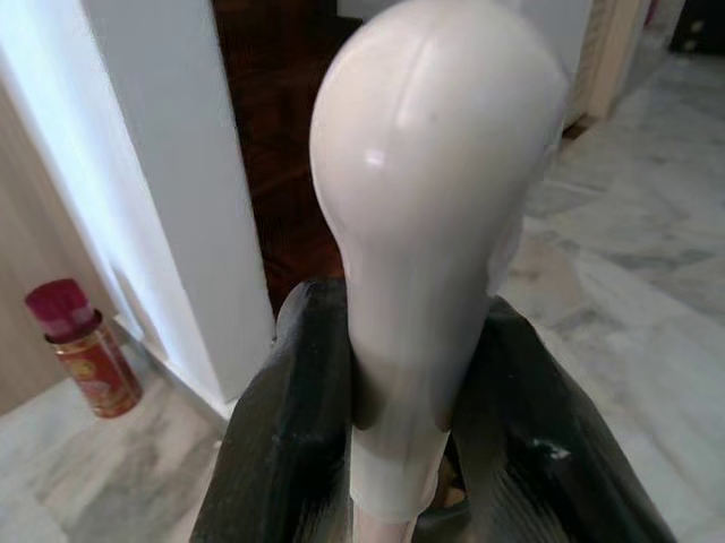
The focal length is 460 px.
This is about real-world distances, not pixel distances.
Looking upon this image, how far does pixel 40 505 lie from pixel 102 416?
184 millimetres

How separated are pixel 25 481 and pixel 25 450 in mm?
74

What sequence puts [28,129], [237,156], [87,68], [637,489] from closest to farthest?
[637,489], [87,68], [237,156], [28,129]

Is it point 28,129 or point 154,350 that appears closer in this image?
point 28,129

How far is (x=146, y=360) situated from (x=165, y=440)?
0.769ft

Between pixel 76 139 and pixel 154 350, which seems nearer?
pixel 76 139

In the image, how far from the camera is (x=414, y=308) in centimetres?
6.1

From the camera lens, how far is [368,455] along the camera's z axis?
0.298ft

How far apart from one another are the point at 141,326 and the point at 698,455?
1158mm

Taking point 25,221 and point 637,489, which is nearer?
point 637,489

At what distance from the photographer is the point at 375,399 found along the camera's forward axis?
0.249 ft

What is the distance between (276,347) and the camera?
0.231 feet

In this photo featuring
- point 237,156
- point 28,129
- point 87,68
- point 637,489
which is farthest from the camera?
point 28,129

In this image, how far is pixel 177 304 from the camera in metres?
0.775

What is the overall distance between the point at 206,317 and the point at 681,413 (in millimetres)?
962

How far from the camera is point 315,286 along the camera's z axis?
0.277ft

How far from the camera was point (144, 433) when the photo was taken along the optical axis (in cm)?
96.4

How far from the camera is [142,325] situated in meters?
1.006

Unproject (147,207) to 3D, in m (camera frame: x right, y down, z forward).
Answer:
(-0.301, -0.085, 0.639)

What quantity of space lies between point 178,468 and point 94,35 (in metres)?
0.765

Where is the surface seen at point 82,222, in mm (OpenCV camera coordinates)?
(-557, -92, 907)

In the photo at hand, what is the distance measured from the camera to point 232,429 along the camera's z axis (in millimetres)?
61

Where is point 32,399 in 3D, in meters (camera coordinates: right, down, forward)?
(-0.753, 0.298, 1.043)
